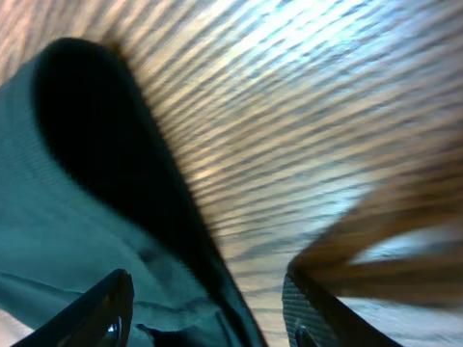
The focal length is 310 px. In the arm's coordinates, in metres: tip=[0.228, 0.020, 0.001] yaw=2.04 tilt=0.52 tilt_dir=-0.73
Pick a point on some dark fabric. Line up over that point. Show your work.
Dark fabric: pixel (48, 202)
Where the gripper would land: (228, 252)
Gap right in the picture: about -0.067 m
Gap up in the picture: about 0.006 m
Picture right, in the arm's axes = (cos(yaw), sin(yaw)) = (cos(2.04), sin(2.04)) = (-0.452, 0.892)
Picture up, in the arm's axes = (-sin(yaw), cos(yaw)) = (-0.892, -0.452)
Move = gap right * picture right + gap up * picture up = -0.067 * (-0.452, 0.892) + 0.006 * (-0.892, -0.452) = (0.025, -0.062) m
Goal = tip + move = (0.228, 0.020) + (0.025, -0.062) = (0.253, -0.042) m
Length of the move = sqrt(0.025^2 + (-0.062)^2) = 0.067 m
Lined up before moving (within 0.02 m)? 0.067 >= 0.02, so no
